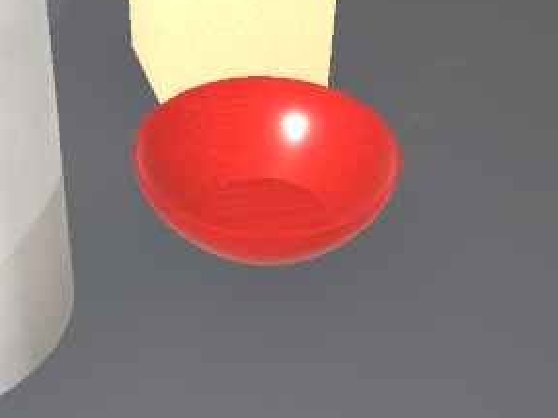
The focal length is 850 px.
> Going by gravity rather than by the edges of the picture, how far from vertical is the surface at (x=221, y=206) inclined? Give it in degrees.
90
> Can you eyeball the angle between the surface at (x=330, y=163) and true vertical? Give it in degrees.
43
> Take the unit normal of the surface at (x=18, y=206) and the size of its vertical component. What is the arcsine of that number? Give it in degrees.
2
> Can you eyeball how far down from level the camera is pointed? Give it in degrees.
41
